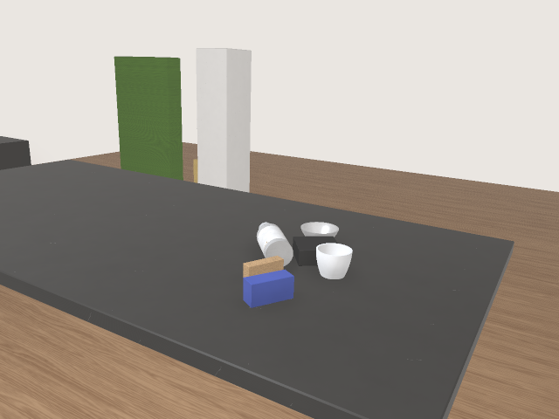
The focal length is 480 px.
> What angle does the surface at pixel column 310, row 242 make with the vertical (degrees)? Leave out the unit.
90
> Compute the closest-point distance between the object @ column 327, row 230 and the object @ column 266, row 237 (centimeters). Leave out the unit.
5.1
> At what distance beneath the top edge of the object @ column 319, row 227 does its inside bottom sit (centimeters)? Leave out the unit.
3.0
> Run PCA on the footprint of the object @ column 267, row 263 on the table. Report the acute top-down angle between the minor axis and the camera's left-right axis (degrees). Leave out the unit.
55
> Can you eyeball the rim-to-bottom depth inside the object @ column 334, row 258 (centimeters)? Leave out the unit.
4.2
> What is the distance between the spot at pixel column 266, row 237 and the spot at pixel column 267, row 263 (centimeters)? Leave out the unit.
8.4
